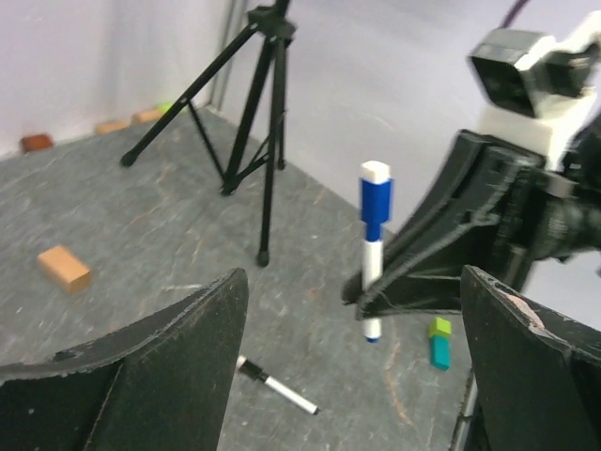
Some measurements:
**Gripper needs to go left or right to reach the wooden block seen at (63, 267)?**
left

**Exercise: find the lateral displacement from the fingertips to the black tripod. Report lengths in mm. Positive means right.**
-106

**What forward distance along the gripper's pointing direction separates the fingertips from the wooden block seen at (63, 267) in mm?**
168

